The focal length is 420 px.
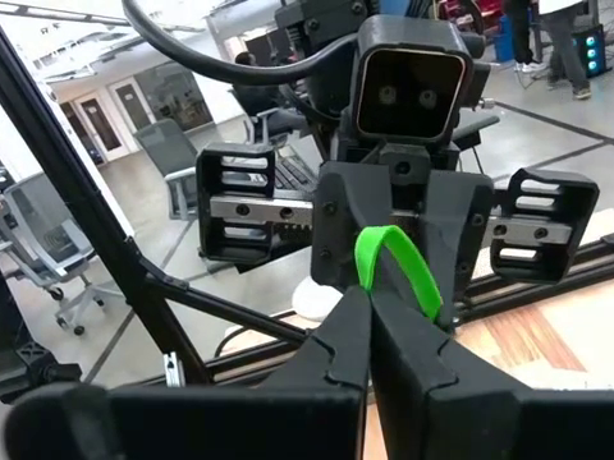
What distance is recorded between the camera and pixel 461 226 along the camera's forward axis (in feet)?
0.551

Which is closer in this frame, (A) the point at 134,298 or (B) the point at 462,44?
(B) the point at 462,44

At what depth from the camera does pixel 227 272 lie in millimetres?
3050

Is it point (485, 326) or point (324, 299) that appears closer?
point (324, 299)

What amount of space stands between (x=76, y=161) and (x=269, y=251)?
42.8 cm

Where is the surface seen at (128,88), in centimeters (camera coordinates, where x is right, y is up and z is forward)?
(-213.1, 169.1, 505.0)

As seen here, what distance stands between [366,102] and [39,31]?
230.42 inches

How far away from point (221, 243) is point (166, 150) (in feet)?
10.468

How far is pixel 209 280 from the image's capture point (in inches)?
118.79

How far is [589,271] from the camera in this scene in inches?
23.46

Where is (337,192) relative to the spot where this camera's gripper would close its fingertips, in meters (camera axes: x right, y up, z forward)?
(-0.003, 0.035, 0.068)

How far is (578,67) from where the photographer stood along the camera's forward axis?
158.59 inches

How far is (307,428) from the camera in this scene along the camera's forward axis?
0.115ft

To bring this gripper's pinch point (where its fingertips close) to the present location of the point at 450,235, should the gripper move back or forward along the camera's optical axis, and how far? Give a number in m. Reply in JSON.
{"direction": "forward", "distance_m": 0.055}

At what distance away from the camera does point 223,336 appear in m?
0.826

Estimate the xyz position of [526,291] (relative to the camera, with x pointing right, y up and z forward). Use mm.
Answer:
(331, -94, 608)

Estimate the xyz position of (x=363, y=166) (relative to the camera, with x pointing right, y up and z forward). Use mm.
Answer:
(24, 27, 176)

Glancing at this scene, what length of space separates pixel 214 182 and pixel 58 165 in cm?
41.7

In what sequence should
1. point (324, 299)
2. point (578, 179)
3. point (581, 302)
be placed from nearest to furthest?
point (578, 179)
point (324, 299)
point (581, 302)

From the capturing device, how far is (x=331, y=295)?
20.32 inches

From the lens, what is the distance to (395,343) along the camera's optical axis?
7.3 centimetres

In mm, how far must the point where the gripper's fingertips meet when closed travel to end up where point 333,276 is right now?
84

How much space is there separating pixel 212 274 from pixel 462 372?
3.150 metres

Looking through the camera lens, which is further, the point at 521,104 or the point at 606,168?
the point at 521,104

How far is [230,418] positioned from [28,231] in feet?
11.677

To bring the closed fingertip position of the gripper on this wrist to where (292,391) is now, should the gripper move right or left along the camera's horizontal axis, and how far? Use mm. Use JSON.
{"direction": "left", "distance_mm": 17}

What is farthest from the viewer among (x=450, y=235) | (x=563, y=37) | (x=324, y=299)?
(x=563, y=37)
